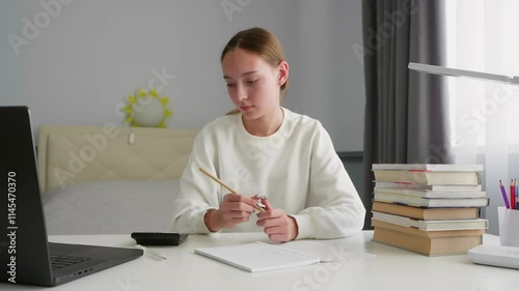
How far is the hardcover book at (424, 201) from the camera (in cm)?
108.8
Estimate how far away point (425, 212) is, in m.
1.08
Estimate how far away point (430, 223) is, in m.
1.08
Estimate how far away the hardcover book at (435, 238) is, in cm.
108.2
